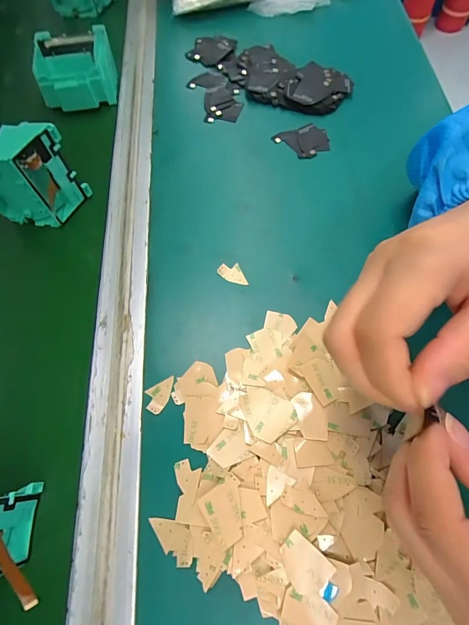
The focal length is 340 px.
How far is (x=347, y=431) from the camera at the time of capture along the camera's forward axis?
211 mm

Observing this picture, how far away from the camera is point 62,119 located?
361 millimetres

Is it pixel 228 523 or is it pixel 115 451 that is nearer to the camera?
pixel 228 523

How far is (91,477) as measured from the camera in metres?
0.217

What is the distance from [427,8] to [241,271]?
78.38 inches

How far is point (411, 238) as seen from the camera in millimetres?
135

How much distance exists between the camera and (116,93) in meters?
0.364

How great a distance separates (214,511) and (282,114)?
353 millimetres

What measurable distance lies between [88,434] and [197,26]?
45.0cm

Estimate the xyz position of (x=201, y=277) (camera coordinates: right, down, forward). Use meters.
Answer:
(-0.027, -0.028, 0.269)

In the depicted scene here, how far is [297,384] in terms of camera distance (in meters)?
0.227

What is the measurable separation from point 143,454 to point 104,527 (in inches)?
1.75

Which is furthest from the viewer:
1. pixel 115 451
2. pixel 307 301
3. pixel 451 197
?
pixel 307 301

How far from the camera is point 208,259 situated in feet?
0.916

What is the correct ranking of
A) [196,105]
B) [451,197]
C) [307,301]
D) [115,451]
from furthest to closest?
[196,105] > [307,301] > [115,451] > [451,197]

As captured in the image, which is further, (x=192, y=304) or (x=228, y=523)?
(x=192, y=304)

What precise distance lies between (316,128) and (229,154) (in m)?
0.089

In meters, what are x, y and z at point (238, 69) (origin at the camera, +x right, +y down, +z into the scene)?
(0.004, -0.261, 0.362)

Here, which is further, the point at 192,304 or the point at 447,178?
the point at 192,304

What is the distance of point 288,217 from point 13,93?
36.3 centimetres

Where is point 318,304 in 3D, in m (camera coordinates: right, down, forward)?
(0.064, -0.006, 0.258)

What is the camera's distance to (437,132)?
226mm

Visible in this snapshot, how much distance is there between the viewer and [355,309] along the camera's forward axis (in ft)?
0.476
